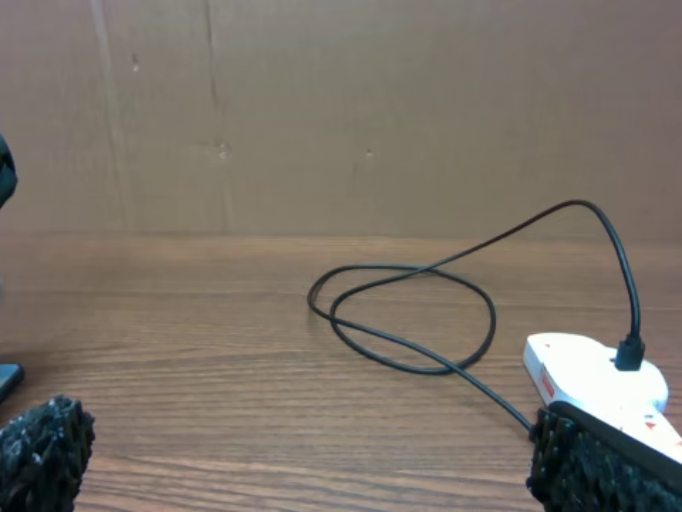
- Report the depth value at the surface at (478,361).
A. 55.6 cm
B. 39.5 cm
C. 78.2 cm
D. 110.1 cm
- B
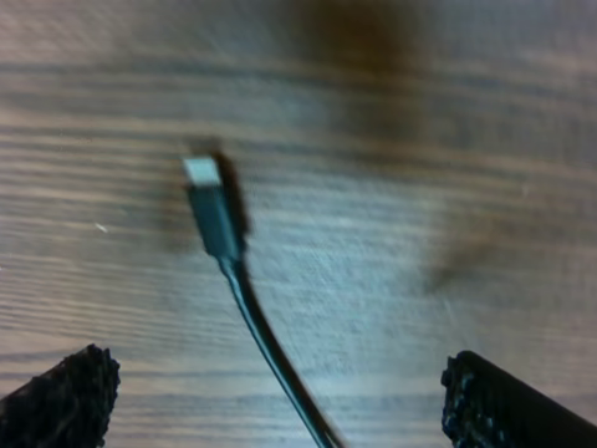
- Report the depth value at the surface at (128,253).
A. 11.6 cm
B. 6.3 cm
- A
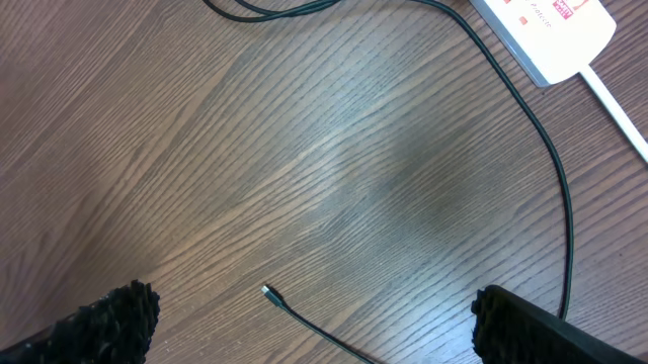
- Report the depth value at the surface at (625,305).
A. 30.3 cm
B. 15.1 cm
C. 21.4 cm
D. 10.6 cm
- A
